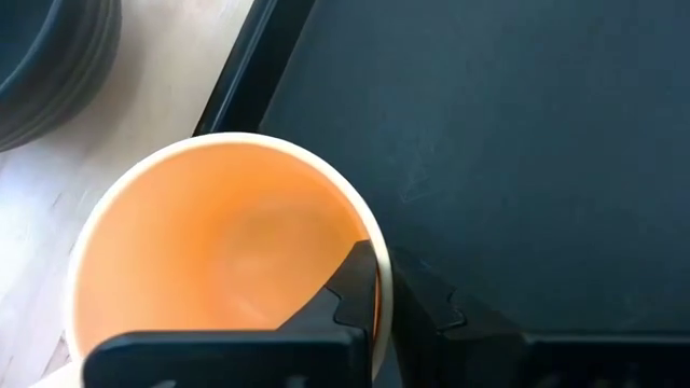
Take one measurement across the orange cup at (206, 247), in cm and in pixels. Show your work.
True size ~ 8.8 cm
Endpoints: (77, 240), (389, 258)
Size in pixels = sqrt((389 - 77)**2 + (258 - 240)**2) = 313 px
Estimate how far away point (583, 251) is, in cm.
20.7
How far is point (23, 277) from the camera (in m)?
0.19
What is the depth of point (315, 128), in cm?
20.2
